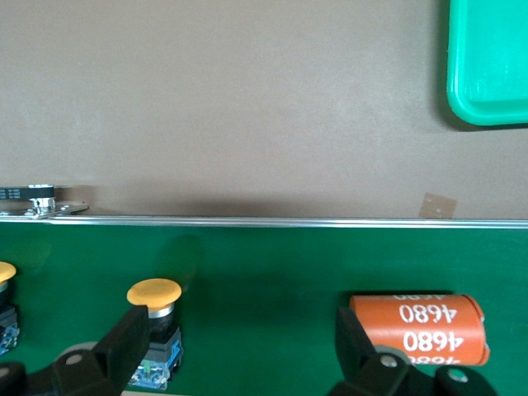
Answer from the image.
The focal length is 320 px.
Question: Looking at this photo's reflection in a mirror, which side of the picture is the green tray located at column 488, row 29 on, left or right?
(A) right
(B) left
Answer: (B) left

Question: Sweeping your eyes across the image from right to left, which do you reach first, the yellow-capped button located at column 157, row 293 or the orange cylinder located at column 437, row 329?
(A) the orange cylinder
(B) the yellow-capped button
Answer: (A) the orange cylinder

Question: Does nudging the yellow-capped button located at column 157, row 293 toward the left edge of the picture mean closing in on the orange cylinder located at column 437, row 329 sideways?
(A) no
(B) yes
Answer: (A) no

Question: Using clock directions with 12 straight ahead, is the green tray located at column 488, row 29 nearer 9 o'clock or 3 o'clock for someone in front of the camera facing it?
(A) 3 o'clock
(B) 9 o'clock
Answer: (B) 9 o'clock

